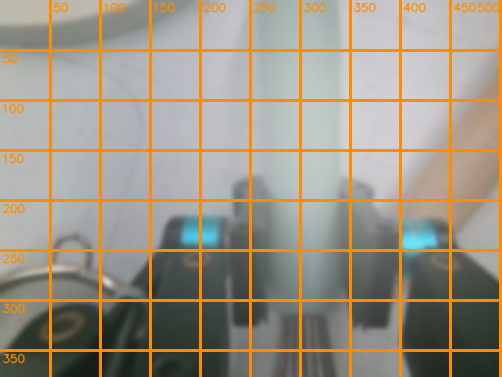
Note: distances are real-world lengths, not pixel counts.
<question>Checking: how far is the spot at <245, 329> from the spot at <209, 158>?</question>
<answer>6.1 cm</answer>
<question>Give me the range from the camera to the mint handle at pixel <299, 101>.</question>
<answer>8.6 cm</answer>
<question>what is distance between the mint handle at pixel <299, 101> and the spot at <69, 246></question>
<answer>9.6 cm</answer>
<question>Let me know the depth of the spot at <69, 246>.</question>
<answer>12.4 cm</answer>
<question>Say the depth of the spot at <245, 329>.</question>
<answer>11.1 cm</answer>
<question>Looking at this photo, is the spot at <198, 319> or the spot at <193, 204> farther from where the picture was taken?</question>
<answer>the spot at <193, 204></answer>
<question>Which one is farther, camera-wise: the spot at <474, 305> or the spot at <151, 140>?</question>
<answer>the spot at <151, 140></answer>
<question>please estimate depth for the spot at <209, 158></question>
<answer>12.6 cm</answer>
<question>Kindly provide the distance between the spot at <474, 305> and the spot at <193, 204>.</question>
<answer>9.1 cm</answer>
